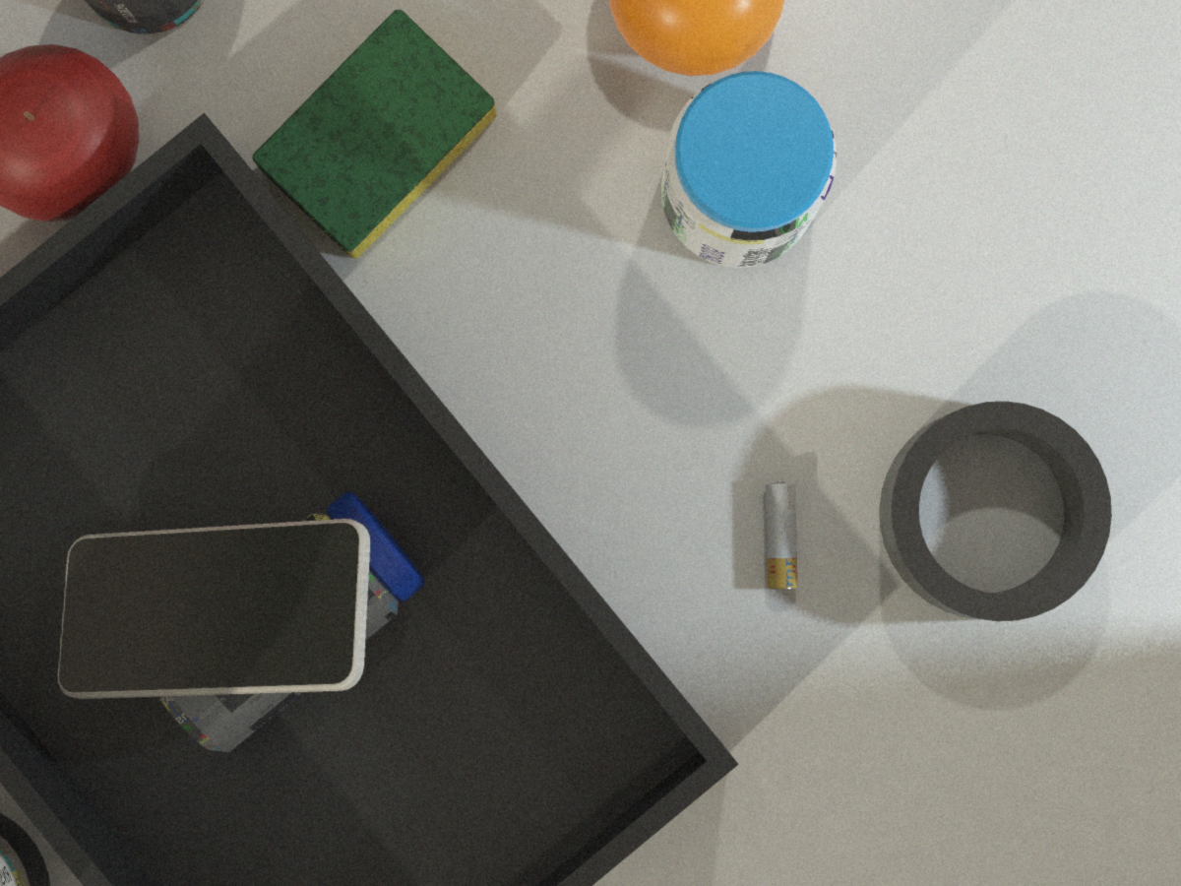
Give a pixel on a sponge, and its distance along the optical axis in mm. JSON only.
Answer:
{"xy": [376, 134], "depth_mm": 1154}

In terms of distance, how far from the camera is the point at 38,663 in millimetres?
1171

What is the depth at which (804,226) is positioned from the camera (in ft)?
3.650

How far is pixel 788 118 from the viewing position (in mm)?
1066

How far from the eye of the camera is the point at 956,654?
1.174m

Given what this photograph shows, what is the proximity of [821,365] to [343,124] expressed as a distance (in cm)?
25.5

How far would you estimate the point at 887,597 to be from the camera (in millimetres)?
1176

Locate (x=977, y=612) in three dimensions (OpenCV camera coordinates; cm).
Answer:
(17.8, 7.8, 112.8)

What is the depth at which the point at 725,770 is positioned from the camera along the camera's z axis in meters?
1.097

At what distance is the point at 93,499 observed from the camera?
1176mm

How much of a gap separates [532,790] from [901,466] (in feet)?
0.764

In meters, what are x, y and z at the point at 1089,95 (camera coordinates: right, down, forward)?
(0.242, -0.168, 1.189)

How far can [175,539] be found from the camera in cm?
111.7

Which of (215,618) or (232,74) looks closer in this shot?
(215,618)

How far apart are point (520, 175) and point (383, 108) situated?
0.250 feet

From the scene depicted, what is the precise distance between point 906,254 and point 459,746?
1.047 ft

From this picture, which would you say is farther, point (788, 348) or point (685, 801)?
point (788, 348)
